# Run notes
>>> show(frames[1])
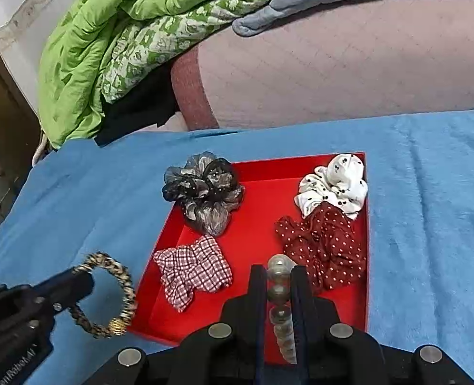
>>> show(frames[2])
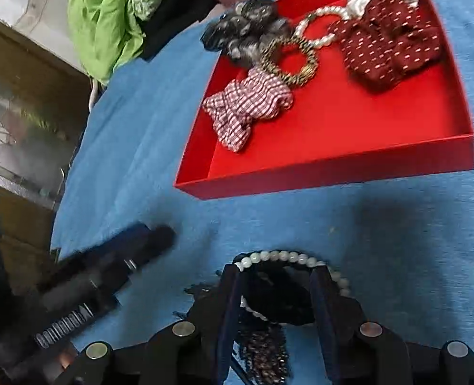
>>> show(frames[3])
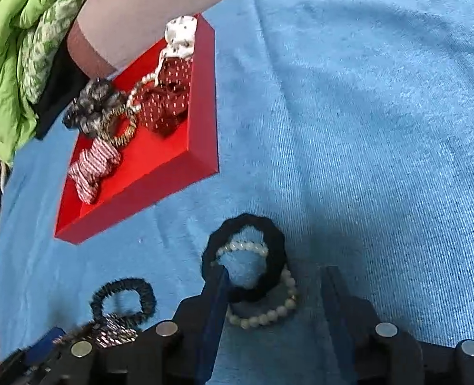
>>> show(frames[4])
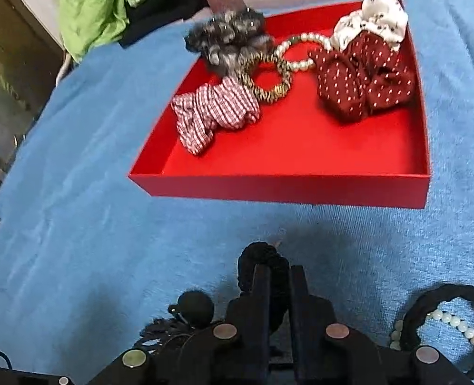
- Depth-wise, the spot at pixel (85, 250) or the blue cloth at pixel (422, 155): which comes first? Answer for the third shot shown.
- the blue cloth at pixel (422, 155)
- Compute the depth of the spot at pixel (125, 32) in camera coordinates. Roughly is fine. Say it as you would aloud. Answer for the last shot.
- six hundred nine millimetres
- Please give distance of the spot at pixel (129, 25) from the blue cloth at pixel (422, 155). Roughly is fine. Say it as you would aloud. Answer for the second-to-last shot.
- five hundred fifty-one millimetres
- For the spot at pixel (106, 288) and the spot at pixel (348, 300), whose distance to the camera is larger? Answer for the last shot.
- the spot at pixel (106, 288)
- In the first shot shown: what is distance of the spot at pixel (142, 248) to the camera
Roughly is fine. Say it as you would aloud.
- three hundred eighty-seven millimetres
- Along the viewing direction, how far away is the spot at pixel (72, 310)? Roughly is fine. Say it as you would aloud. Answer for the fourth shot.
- two hundred forty-two millimetres
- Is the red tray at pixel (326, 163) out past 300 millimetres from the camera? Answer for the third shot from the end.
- no
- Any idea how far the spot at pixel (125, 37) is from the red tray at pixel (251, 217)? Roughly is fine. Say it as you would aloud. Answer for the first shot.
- five hundred eight millimetres
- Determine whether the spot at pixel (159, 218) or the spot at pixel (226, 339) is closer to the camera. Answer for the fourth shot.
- the spot at pixel (226, 339)
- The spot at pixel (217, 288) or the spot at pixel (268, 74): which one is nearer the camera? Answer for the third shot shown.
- the spot at pixel (217, 288)
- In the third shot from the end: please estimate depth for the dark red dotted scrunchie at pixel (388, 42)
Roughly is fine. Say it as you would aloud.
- one hundred sixty-seven millimetres
